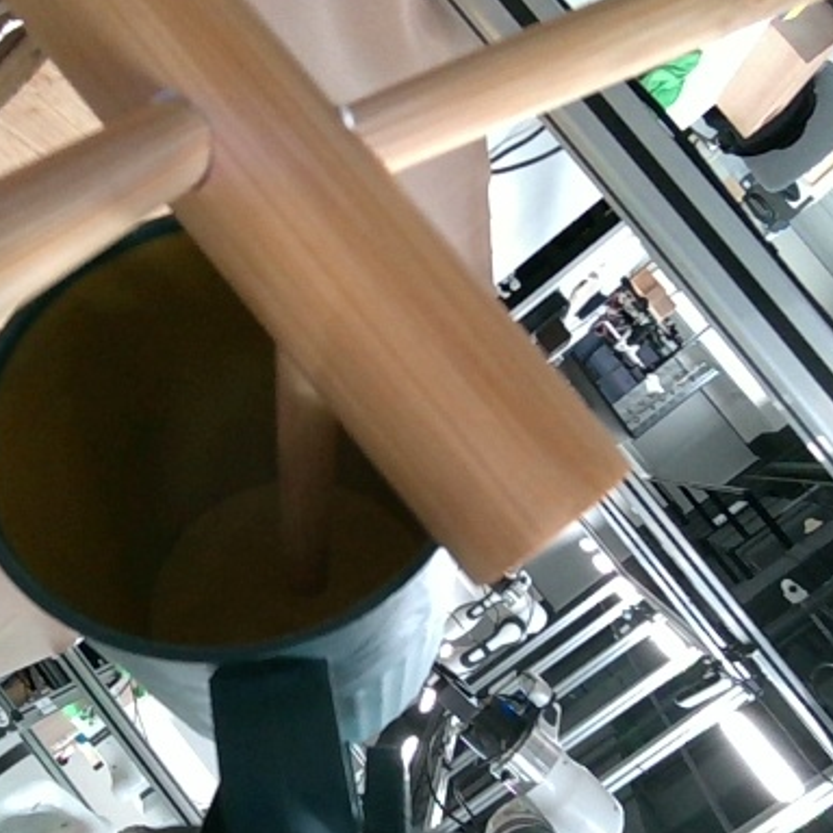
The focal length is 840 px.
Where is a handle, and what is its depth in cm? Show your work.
Location: (287, 769)
Edge pixels: (219, 781), (349, 767)
Span in the image = √((349 − 219)² + (781 − 767)²) = 131 px
Physical span ≈ 1.8 cm
Distance from the camera = focal length × physical span ÷ span in the image = 840 × 1.8 ÷ 131 = 11.5 cm
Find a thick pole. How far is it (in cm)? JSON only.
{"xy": [319, 261], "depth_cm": 9.6}
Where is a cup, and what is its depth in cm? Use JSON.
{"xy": [105, 432], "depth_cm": 16.9}
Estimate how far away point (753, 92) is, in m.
1.547
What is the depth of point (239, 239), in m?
0.100
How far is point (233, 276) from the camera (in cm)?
10.3
